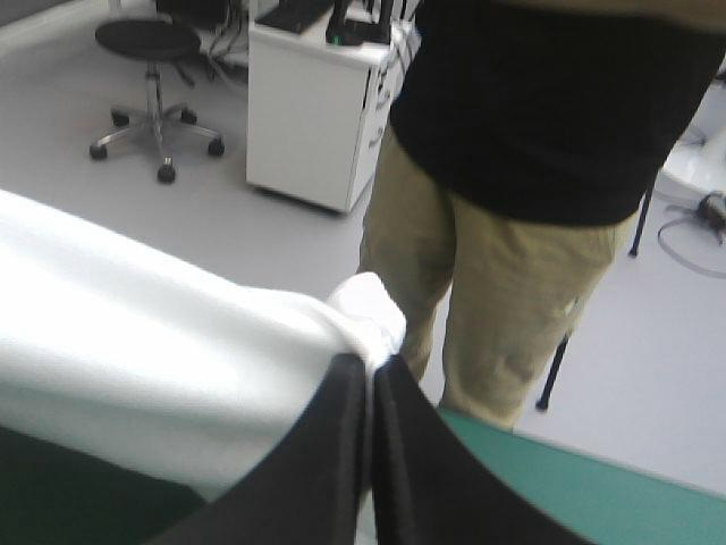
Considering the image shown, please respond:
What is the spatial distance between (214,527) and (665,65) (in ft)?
1.659

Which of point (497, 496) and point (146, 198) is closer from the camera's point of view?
point (497, 496)

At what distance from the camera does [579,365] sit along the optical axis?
1540 mm

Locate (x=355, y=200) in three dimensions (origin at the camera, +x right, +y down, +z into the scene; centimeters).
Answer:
(-2.1, -16.0, 196.6)

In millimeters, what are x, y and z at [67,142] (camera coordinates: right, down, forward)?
(-1056, -372, 2031)

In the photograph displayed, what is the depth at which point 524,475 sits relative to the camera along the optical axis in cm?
43.3

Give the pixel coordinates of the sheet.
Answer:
[149,363]

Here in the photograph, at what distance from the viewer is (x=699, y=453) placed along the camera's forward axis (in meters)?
1.370

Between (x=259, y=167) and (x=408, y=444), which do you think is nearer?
(x=408, y=444)

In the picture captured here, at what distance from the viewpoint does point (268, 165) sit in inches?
74.55

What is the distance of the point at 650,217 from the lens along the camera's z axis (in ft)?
7.230

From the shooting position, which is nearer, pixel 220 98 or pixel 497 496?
pixel 497 496

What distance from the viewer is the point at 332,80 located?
165.8 centimetres

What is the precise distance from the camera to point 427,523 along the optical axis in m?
0.063

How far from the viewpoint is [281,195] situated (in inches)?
77.72

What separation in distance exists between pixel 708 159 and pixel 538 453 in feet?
8.591

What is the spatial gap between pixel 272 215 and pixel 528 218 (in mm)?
1384

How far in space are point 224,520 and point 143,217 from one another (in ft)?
6.029
